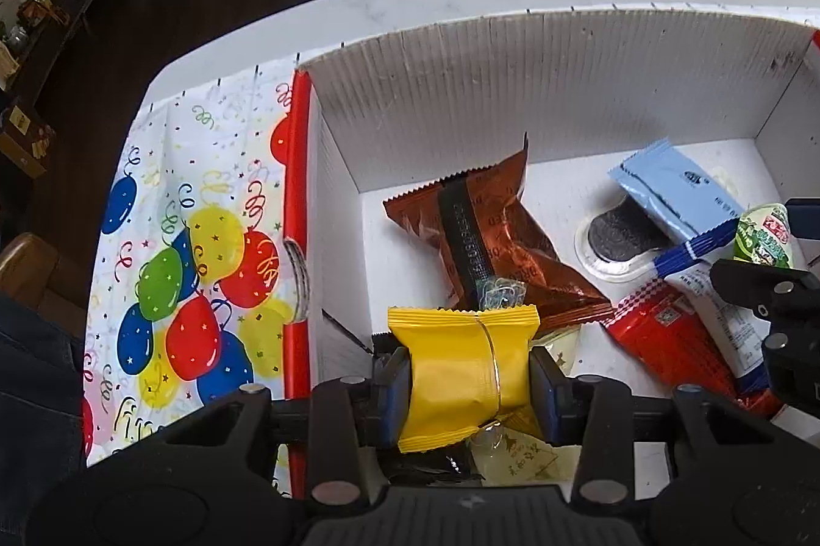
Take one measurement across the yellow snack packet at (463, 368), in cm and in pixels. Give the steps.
Physical size: about 4.3 cm
Endpoints: (463, 311), (465, 437)
Size in the image = sqrt((465 - 463)^2 + (437 - 311)^2) = 126 px
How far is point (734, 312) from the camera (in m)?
0.18
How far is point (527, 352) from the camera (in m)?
0.15
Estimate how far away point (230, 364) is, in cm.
23.1
